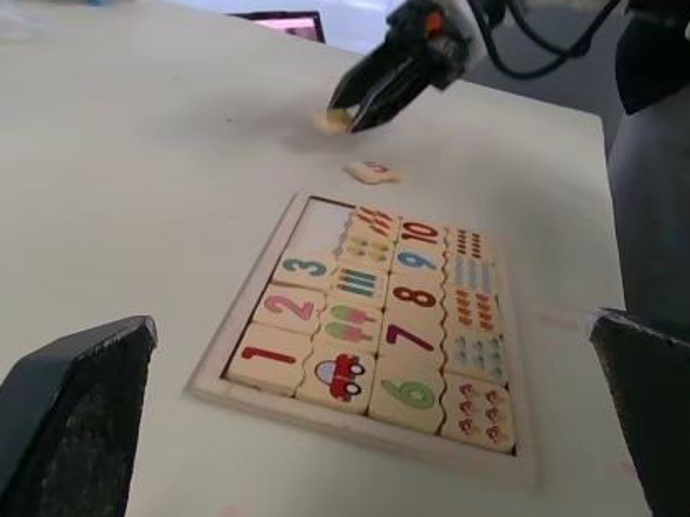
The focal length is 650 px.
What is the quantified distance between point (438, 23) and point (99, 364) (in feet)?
1.362

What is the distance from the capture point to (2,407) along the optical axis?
65 millimetres

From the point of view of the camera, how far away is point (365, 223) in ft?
1.234

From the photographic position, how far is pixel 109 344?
80 millimetres

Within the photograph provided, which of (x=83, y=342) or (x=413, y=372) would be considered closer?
(x=83, y=342)

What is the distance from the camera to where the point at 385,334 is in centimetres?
28.2

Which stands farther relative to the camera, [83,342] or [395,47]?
[395,47]

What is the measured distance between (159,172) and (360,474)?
237 mm

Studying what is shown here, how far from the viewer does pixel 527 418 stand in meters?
0.255

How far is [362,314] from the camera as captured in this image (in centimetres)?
29.2

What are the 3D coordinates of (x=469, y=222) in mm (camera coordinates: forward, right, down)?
(417, 78, -23)

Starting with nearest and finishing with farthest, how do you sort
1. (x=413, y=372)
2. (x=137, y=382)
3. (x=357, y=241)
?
(x=137, y=382), (x=413, y=372), (x=357, y=241)

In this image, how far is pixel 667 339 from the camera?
85mm

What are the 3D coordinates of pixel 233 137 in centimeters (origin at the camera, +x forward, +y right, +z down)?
(45.5, -7.8, -8.5)

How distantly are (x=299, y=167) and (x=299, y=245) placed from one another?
11.0 centimetres

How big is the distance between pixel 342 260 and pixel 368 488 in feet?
0.480

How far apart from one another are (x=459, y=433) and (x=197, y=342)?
103mm

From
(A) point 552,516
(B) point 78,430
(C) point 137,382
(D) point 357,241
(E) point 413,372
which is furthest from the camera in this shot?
(D) point 357,241

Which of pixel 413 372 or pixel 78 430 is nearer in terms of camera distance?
pixel 78 430

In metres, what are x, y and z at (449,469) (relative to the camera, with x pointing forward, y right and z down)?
(0.222, 0.035, 0.071)

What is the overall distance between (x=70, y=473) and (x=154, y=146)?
36.8cm

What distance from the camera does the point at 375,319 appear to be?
29.0cm

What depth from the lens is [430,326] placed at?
0.295 meters
